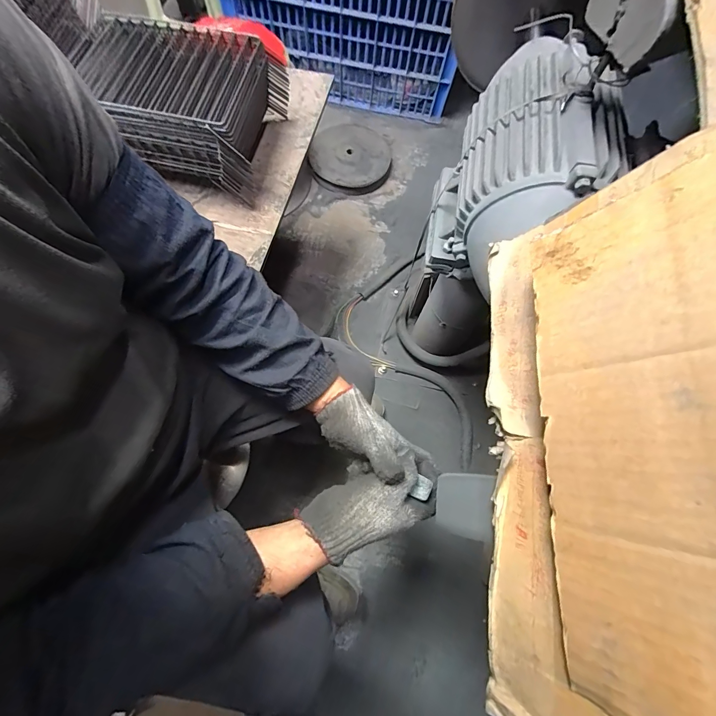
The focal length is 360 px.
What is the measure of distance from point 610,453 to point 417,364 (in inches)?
32.24

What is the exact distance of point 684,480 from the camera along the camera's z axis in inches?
6.50

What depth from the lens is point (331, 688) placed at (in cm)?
76.7

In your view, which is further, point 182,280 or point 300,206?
point 300,206

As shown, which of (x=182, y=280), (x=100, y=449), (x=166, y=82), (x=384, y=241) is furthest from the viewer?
(x=384, y=241)

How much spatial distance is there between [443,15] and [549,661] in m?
1.551

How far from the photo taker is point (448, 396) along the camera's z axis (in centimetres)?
99.8

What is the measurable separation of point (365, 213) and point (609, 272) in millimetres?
1114

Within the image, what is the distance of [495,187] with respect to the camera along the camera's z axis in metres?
0.421

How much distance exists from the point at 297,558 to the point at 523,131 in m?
0.542

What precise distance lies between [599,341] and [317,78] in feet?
2.472

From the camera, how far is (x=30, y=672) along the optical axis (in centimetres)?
24.8

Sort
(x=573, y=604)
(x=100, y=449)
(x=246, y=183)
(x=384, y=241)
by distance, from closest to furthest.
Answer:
(x=573, y=604)
(x=100, y=449)
(x=246, y=183)
(x=384, y=241)

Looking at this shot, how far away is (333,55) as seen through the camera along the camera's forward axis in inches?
50.11

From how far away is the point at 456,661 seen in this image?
2.603 feet

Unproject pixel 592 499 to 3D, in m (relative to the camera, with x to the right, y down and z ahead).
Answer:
(0.131, 0.079, 0.200)

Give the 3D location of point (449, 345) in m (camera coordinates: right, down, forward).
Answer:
(0.232, -0.033, 0.905)

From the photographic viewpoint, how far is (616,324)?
0.203 meters

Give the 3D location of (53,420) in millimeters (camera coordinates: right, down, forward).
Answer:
(-213, 44, 250)

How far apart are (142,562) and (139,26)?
733 mm

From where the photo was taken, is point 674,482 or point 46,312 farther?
point 46,312

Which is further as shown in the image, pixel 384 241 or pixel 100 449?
pixel 384 241

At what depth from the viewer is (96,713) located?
10.73 inches
